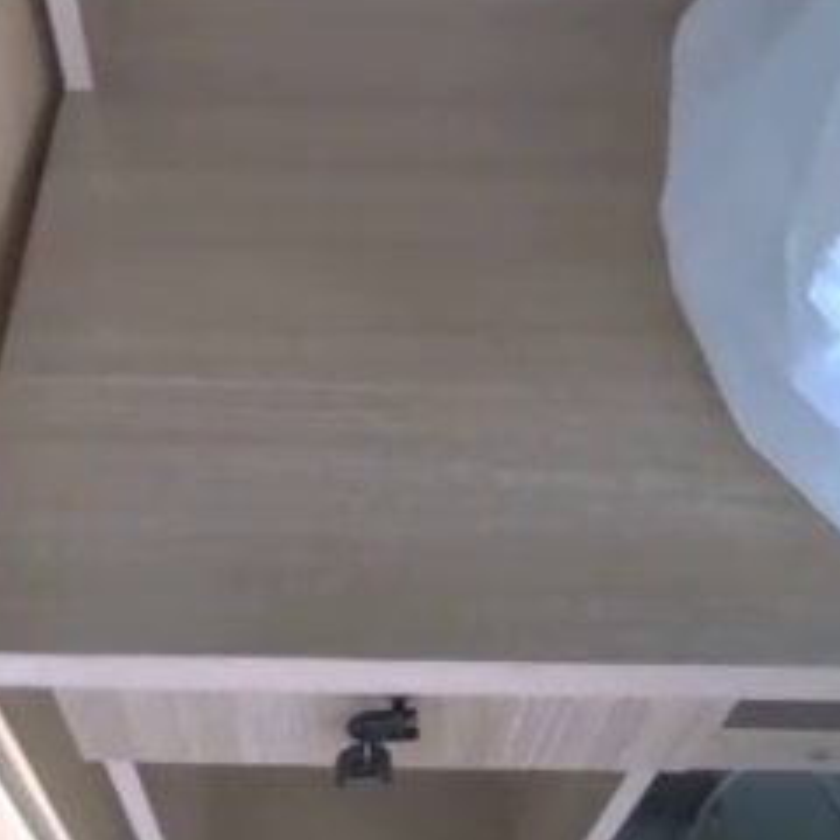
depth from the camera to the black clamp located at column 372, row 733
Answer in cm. 46.7 centimeters
